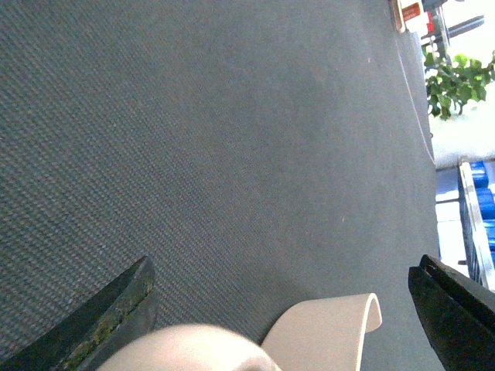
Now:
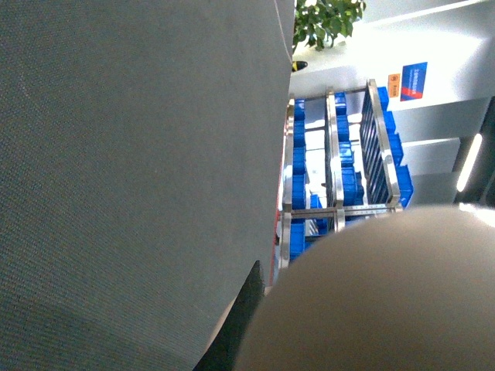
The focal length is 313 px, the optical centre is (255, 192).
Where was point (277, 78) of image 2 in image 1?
[429, 196]
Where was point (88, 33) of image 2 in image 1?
hidden
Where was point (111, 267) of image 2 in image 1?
out of view
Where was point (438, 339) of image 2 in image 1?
out of view
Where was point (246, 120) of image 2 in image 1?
hidden
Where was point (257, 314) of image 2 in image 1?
on the gripper
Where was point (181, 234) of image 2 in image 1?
out of view
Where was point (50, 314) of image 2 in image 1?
out of view
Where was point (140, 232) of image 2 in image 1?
out of view
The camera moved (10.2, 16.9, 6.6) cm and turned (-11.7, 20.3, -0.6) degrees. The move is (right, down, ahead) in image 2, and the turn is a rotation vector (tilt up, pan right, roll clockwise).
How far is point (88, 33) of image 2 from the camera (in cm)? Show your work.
Same point in image 1: hidden, so can't triangulate
Depth ~ 23.9 cm
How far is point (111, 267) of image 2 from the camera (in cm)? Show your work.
Same point in image 1: out of view, so can't triangulate
Depth ~ 24.5 cm
